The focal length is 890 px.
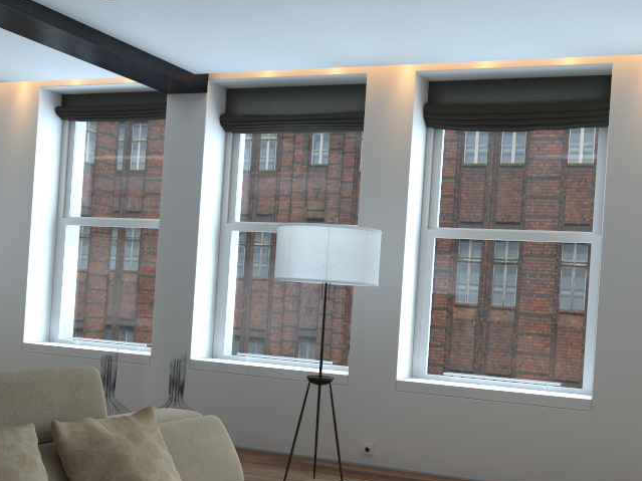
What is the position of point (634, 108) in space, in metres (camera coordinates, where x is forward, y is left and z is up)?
(6.03, -2.14, 0.90)

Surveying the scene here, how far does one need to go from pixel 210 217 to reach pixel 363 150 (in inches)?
60.8

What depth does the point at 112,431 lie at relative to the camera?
3.29 meters

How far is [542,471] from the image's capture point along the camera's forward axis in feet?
20.0

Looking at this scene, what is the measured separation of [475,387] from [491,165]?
1.71 metres

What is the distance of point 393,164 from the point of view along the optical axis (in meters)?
6.77

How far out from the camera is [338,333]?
722 cm

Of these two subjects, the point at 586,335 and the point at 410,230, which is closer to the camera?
the point at 586,335

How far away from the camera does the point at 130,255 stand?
26.8 feet

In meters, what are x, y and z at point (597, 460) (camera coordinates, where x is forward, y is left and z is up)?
(5.93, -1.89, -1.51)

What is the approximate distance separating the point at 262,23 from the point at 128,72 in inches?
64.6

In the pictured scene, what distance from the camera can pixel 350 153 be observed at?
24.1ft

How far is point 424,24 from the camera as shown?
5599 mm

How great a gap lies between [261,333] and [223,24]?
8.87 ft

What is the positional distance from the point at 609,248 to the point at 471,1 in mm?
2019

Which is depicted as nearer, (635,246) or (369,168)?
(635,246)

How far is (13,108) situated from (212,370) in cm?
319

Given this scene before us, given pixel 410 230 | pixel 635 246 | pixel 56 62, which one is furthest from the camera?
pixel 56 62

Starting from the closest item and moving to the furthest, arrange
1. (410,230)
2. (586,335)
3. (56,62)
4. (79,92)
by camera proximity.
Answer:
(586,335), (410,230), (56,62), (79,92)

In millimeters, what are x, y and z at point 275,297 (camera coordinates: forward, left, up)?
(7495, 377, -482)

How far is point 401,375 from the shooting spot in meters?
6.71

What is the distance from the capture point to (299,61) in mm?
6724

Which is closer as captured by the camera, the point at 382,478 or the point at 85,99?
the point at 382,478
